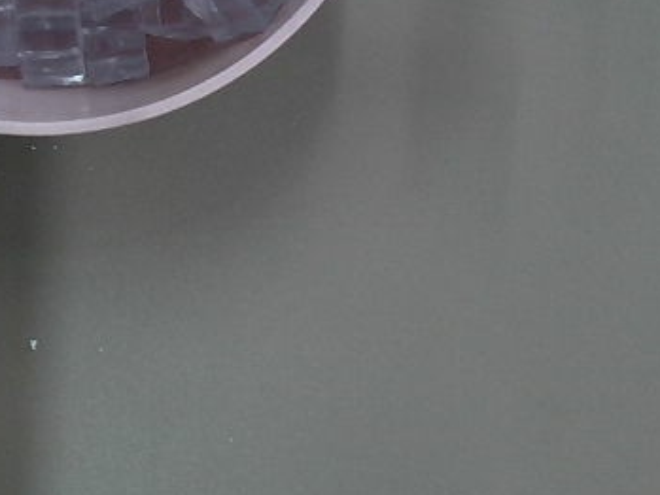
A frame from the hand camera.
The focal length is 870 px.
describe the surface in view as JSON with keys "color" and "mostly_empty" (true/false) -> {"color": "grey", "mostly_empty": true}
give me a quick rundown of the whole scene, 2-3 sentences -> A pale pinkish bowl holding clear, cube-shaped pieces is partly visible in the top left corner. The rest of the view is a plain grey surface with soft shadows and a few tiny light specks on the left side. No gripper fingers are visible.
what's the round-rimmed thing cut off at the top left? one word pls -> Bowl
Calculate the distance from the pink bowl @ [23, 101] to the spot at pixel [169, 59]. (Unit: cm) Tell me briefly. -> Around 4.8 centimetres.
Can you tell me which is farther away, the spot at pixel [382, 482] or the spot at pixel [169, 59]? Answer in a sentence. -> It's the spot at pixel [382, 482].
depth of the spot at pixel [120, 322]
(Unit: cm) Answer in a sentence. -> It's about 33.1 centimetres away.
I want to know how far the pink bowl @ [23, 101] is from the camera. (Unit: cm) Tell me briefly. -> 25.8 centimetres or so.
